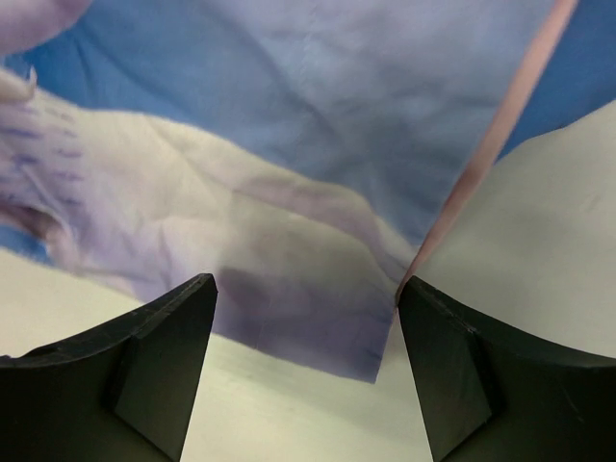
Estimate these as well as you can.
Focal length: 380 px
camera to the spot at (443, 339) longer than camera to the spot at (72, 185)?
No
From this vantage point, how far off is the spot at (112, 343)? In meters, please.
0.080 m
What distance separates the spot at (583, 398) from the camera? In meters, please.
0.050 m
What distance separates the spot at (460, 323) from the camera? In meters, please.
0.091 m
